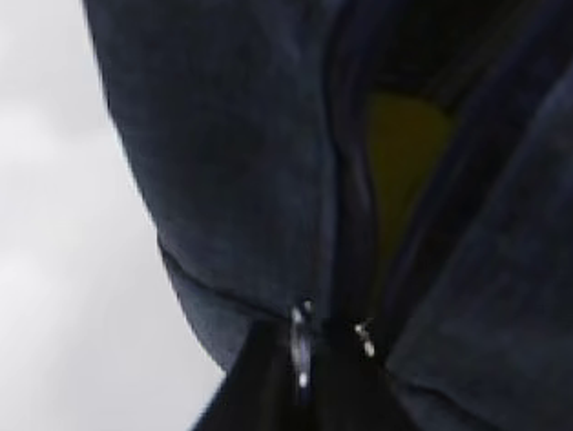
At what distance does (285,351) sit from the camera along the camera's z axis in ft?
0.349

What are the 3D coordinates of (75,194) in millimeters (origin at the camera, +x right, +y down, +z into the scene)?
(-67, -7, 288)

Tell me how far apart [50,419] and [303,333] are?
0.159 metres

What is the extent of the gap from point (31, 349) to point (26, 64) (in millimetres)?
111

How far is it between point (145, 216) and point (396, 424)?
0.651ft

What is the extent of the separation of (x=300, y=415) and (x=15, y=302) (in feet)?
0.611

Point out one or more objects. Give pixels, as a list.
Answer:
- lemon [406,168]
- small shiny metal zipper ring [302,335]

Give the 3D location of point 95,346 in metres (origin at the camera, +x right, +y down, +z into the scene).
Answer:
(-0.055, 0.037, 0.260)

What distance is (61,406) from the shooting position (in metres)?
0.252

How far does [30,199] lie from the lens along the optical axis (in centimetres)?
29.0

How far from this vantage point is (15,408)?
254 mm

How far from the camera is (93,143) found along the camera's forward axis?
298mm

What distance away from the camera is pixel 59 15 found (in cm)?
33.2

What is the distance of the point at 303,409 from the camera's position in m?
0.104

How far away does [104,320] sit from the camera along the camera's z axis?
0.865 feet
